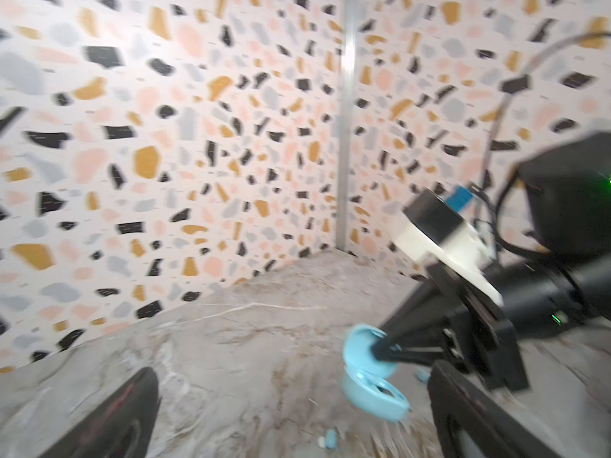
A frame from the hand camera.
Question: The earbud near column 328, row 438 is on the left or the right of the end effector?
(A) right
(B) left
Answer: (A) right

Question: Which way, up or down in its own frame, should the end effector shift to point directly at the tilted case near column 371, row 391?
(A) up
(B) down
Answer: (B) down

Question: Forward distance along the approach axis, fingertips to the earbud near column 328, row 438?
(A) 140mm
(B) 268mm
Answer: (A) 140mm

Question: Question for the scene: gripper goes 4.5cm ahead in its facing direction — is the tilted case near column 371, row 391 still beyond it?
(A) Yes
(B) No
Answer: (A) Yes

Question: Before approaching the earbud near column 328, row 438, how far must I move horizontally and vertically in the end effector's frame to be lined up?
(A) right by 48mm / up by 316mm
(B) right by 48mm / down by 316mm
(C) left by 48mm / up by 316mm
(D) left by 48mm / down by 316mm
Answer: (B) right by 48mm / down by 316mm

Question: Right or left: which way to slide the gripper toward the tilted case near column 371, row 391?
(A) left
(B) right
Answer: (B) right

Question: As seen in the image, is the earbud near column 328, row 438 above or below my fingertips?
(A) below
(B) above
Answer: (A) below

